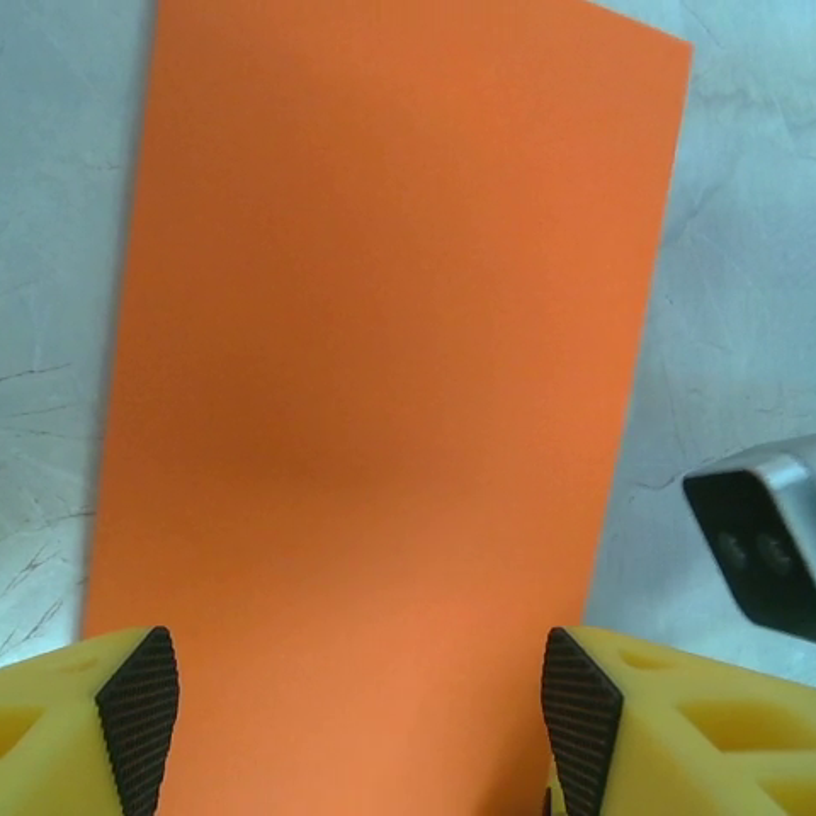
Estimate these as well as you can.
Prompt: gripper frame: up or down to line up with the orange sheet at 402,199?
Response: up

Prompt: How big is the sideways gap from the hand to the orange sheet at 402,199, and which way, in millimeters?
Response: right 10 mm

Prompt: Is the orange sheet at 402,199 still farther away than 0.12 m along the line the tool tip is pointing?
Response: no

